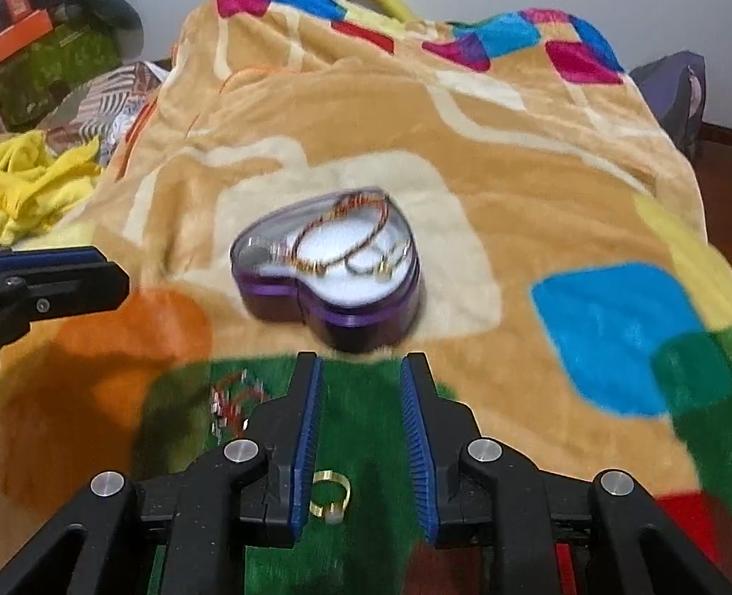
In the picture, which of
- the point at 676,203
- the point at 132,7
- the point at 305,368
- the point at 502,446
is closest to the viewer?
the point at 502,446

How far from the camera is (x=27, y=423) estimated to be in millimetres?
161

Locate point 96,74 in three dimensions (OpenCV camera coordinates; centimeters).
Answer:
(-106.6, -85.9, 132.2)

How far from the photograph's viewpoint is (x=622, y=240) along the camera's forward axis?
240 millimetres

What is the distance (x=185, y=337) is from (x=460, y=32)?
716 millimetres

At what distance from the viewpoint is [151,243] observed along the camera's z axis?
10.63 inches

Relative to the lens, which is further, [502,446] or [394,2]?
[394,2]

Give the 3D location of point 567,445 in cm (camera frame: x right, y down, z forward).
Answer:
(8.4, 6.3, 16.2)

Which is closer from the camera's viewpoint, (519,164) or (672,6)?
(519,164)

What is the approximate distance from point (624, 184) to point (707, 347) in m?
0.151

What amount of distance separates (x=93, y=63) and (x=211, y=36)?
1.208 m

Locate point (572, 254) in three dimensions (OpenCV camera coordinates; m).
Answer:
(0.124, -0.023, 0.241)

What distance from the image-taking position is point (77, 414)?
171mm

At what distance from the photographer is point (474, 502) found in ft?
0.237

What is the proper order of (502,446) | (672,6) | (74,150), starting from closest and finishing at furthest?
(502,446)
(74,150)
(672,6)

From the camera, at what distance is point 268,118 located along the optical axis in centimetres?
34.6

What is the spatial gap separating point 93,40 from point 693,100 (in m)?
2.159

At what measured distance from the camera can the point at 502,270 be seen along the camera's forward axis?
0.797 ft

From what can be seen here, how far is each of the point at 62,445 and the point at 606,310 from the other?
0.283 metres

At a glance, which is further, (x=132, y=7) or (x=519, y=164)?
(x=132, y=7)

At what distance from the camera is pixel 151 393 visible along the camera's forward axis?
0.195 meters

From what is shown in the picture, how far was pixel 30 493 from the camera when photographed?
5.67 inches

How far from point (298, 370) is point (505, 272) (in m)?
0.166
